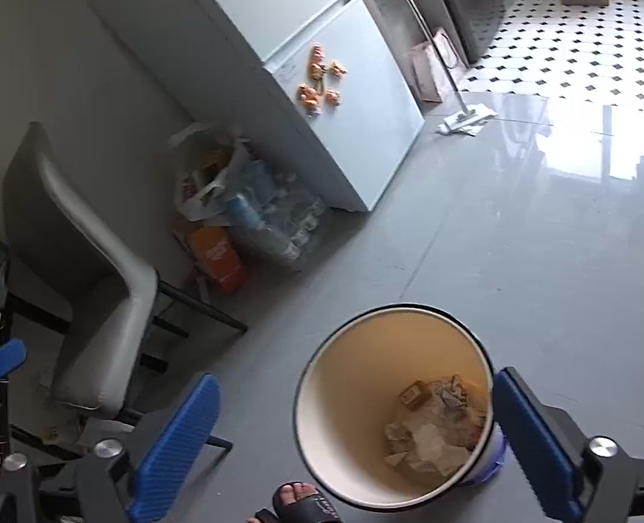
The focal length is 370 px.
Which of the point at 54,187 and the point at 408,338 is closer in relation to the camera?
the point at 408,338

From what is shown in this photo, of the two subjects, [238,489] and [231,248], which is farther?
[231,248]

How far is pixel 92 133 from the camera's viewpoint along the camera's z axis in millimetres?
976

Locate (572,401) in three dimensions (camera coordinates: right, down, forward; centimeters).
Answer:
(48.8, 27.6, 57.4)

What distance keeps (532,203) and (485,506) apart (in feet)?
2.457

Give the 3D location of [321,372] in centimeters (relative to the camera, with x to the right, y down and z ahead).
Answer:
(-0.2, 14.1, 45.9)

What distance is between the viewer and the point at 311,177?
3.670 feet

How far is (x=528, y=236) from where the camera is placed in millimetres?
827

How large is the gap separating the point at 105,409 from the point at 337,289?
2.262 feet

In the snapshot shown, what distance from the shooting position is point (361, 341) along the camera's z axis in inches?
18.53

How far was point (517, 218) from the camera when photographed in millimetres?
870

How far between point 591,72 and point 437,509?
1.490 meters

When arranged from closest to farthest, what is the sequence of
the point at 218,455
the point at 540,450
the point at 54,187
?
1. the point at 540,450
2. the point at 54,187
3. the point at 218,455

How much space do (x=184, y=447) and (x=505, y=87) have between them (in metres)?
1.479

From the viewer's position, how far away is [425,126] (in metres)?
1.256

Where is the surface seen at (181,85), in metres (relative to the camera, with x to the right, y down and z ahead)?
(-0.442, -0.542, 1.001)

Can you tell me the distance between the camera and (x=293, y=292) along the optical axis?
1127mm

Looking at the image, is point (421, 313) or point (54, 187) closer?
point (421, 313)

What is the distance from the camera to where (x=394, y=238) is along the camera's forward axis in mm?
1045

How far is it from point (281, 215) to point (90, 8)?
3.150ft

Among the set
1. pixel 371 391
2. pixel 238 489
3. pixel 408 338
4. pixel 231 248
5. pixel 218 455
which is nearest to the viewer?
pixel 408 338

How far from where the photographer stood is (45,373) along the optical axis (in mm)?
1008

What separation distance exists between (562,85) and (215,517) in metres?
1.797
